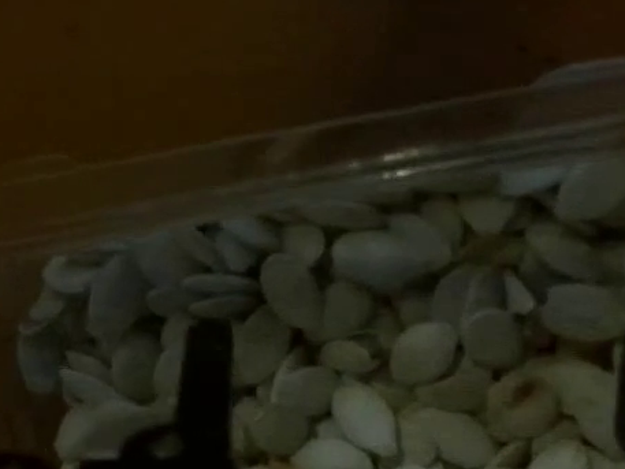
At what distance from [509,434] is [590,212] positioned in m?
0.05

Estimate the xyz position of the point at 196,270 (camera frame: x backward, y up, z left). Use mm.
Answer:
(-215, -8, 25)

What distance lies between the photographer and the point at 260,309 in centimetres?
21.7

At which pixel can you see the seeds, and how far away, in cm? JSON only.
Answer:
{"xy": [367, 419], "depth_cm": 22.2}

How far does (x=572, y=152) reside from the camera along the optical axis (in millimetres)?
206

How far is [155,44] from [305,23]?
1.43 inches

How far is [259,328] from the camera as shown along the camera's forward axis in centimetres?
21.8

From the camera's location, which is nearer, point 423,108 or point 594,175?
point 594,175

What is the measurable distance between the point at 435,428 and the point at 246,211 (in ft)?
0.21

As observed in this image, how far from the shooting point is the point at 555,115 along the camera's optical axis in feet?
0.73

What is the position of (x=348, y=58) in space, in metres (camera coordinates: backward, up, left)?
(-0.233, 0.041, -0.008)

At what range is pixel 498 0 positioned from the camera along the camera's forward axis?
22.5 cm

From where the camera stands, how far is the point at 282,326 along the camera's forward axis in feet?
0.72

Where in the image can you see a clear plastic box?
[380,146]

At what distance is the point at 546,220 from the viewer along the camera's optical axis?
209mm

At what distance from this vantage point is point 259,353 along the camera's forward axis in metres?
0.22

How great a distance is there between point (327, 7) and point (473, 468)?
10.9 cm

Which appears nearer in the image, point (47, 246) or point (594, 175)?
point (594, 175)
